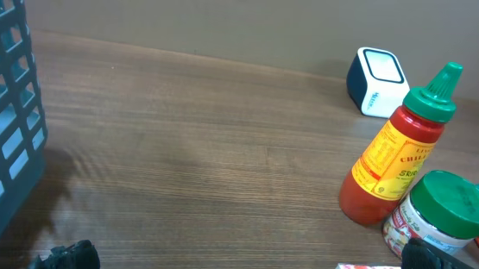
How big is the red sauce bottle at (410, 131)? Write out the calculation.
True span ≈ 18.1 cm
Endpoints: (352, 219), (456, 64)
Span in the image = √((456 − 352)² + (219 − 64)²) = 187 px
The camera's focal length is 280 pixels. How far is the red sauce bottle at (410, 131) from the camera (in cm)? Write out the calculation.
Depth = focal length × true span / span in the image = 280 × 18.1 / 187 = 27.1 cm
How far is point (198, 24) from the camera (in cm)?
54.4
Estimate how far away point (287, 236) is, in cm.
29.0
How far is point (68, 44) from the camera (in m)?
0.506
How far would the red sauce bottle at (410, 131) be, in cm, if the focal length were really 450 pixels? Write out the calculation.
Depth = focal length × true span / span in the image = 450 × 18.1 / 187 = 43.6 cm
